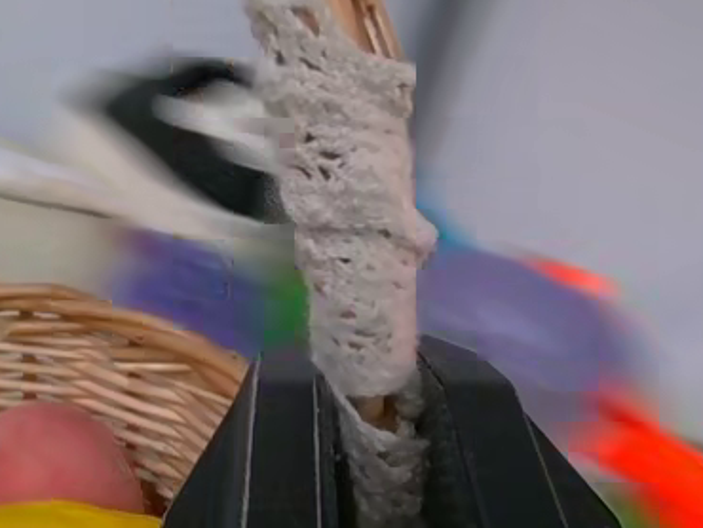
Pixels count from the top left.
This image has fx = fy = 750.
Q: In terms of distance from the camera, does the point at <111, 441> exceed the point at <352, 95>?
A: yes
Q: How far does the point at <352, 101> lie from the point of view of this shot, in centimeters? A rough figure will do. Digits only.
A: 7
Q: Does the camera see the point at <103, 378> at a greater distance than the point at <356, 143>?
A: yes
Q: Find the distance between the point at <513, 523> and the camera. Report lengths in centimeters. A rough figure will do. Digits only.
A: 6
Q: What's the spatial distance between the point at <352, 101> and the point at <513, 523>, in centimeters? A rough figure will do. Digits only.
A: 4
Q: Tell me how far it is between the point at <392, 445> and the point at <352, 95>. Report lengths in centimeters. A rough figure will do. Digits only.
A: 3
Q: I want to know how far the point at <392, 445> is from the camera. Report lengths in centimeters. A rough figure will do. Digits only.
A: 7
